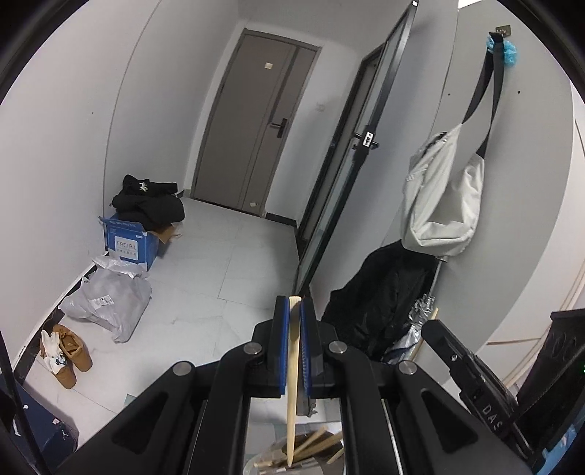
Of the floor at pixel (227, 263) and pixel (302, 99), which has the smaller depth? Reply in plain English.
It's the floor at pixel (227, 263).
From pixel (227, 189), how far is pixel (392, 356)? Roughly is fine. Reply in plain English.
Straight line: 2.3 metres.
Tell me the distance from the viewpoint to the door at pixel (252, 120). Roughly is fine. Reply in plain English.
Roughly 2.0 metres from the viewpoint.
